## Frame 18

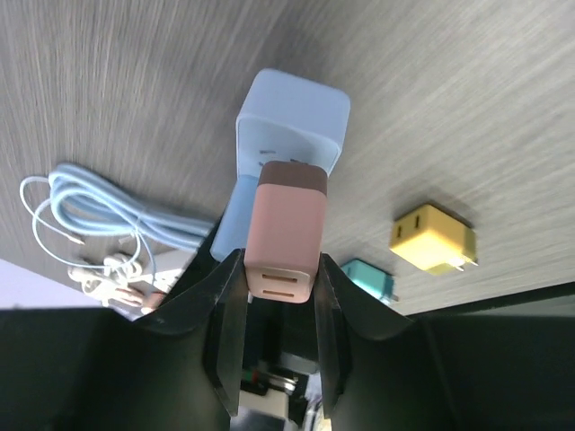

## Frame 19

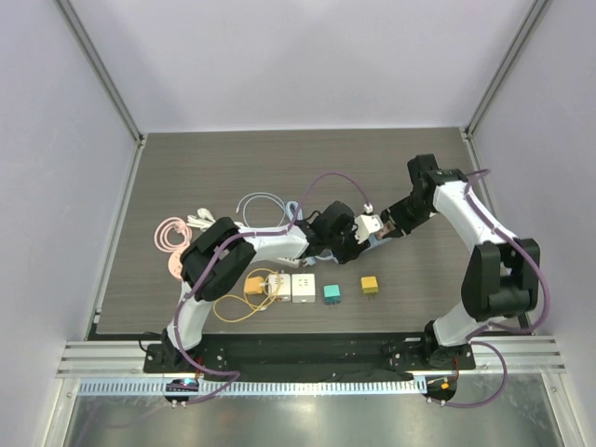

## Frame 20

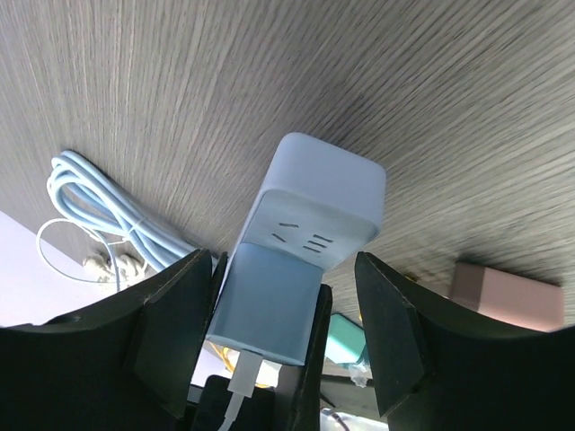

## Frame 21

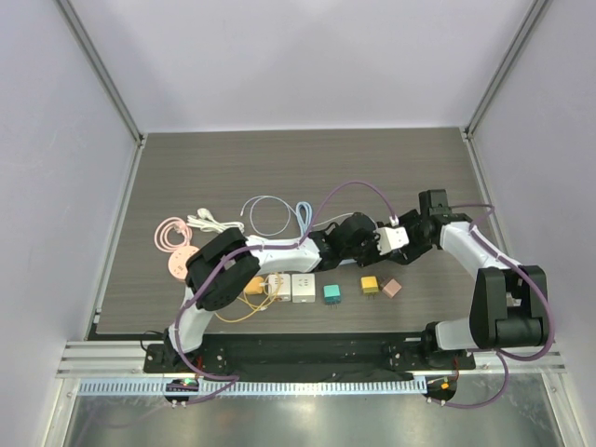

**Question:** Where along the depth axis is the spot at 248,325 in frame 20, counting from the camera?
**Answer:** The spot at 248,325 in frame 20 sits 141 mm from the camera.

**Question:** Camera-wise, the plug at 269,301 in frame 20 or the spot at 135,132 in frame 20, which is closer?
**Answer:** Between the plug at 269,301 in frame 20 and the spot at 135,132 in frame 20, the one closer to the camera is the plug at 269,301 in frame 20.

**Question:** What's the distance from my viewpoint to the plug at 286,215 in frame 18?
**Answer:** The distance between the camera and the plug at 286,215 in frame 18 comes out to 124 mm.

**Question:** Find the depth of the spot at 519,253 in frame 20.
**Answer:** From the look of it, the spot at 519,253 in frame 20 is 154 mm from the camera.

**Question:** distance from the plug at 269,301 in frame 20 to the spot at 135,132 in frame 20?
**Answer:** The plug at 269,301 in frame 20 and the spot at 135,132 in frame 20 are 157 mm apart.

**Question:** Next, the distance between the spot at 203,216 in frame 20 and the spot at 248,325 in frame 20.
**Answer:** The Euclidean distance from the spot at 203,216 in frame 20 to the spot at 248,325 in frame 20 measures 154 mm.

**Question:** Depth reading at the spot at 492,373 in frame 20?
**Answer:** The camera is separated from the spot at 492,373 in frame 20 by 52 mm.

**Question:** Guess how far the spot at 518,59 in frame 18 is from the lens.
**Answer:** Measured from the camera, the spot at 518,59 in frame 18 is 152 mm away.

